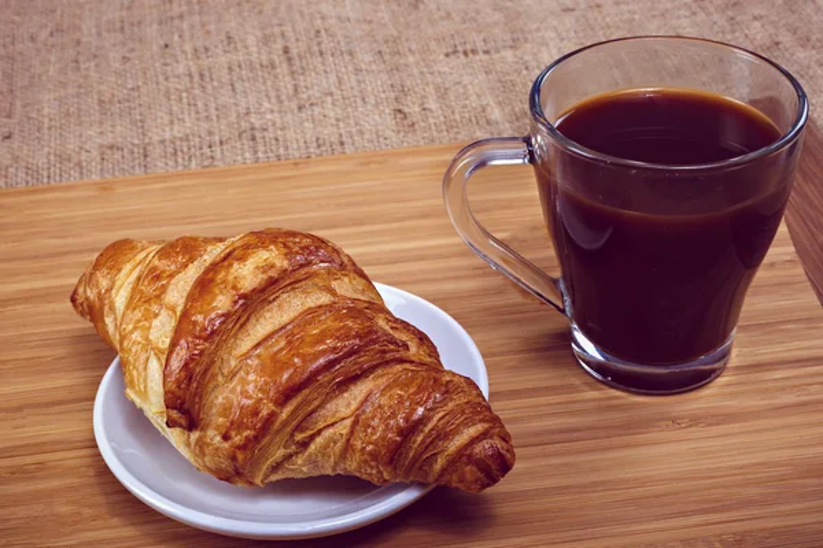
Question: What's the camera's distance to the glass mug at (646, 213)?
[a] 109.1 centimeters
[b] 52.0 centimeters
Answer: b

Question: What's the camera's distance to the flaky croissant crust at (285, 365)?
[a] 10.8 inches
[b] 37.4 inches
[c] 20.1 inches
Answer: c

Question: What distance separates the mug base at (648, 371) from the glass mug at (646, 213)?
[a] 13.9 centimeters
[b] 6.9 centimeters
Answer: b

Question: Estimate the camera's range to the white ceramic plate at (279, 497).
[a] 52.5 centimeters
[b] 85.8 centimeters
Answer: a

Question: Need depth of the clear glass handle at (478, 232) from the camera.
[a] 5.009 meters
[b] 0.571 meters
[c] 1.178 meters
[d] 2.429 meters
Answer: b

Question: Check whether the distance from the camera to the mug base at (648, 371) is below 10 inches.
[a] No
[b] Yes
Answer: a

